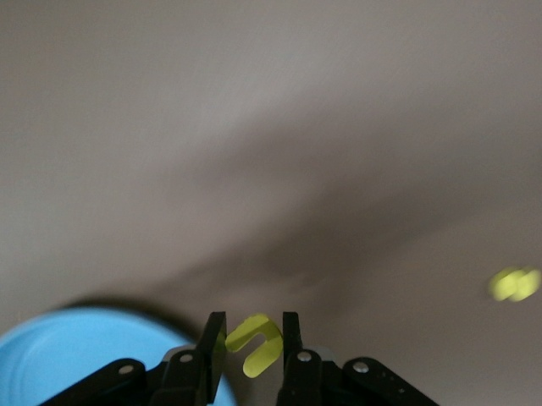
[request] Any idea how far the blue plate @ (76, 356) is from point (58, 117) in inches? No need to be exact. Reply in plain English.
[reply] It comes to 7 inches.
[request] I'd like the distance from the camera to point (363, 98). In inches, please. No need to be exact. Reply in plain English.
[reply] 8 inches from the camera.
[request] does the camera sit more than 4.5 inches from point (8, 235)
Return a boolean.
[reply] True
[request] What's the z-distance of the blue plate @ (76, 356) from the camera in inches? No need to be exact. Reply in plain English.
[reply] I'd estimate 10 inches.
[request] Length of the straight line joining point (479, 202) and point (363, 98) in inches? No need to be exact. Reply in plain English.
[reply] Roughly 4 inches.
[request] Say how far point (265, 326) is from point (8, 235). In inches, please. No need to be exact. Reply in plain English.
[reply] That's roughly 8 inches.
